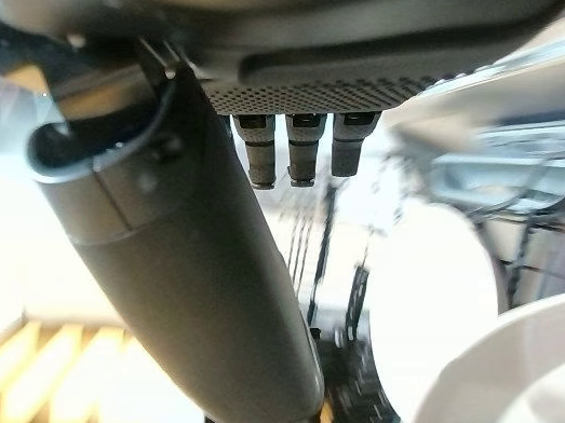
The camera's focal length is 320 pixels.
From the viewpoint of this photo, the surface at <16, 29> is 5cm away.
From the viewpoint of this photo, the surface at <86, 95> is 5cm away.
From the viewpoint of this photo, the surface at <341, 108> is 8cm away.
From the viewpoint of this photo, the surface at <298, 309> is 9cm away.
